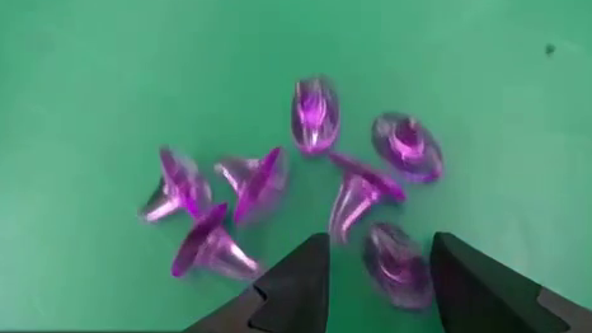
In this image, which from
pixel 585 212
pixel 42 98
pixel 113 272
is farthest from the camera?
pixel 42 98

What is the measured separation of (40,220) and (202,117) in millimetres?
60

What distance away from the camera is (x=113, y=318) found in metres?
0.123

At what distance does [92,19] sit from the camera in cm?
15.3

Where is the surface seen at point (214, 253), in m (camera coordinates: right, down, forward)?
(-0.023, 0.025, 0.122)

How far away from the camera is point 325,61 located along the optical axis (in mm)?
128

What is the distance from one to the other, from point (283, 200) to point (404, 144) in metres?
0.038

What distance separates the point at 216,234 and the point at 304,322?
2.34 inches

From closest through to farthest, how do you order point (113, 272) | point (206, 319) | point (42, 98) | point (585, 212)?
1. point (206, 319)
2. point (585, 212)
3. point (113, 272)
4. point (42, 98)

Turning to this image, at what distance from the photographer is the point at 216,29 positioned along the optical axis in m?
0.141

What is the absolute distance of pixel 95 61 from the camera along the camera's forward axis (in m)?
0.148

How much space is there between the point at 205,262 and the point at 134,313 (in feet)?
0.080

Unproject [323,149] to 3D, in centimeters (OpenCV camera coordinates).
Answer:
(0.8, -0.5, 12.1)

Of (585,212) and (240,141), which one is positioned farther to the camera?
(240,141)

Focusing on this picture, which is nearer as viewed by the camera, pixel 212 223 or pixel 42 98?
pixel 212 223

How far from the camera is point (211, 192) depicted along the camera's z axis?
0.413 feet

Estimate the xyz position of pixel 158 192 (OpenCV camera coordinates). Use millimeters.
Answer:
(-41, 8, 130)

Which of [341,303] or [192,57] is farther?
[192,57]

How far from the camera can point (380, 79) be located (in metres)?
0.123

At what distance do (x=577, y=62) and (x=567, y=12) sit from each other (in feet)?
0.055

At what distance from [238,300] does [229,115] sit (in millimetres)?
73

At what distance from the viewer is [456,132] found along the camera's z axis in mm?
114

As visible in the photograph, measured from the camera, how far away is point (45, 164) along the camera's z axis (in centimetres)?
14.1
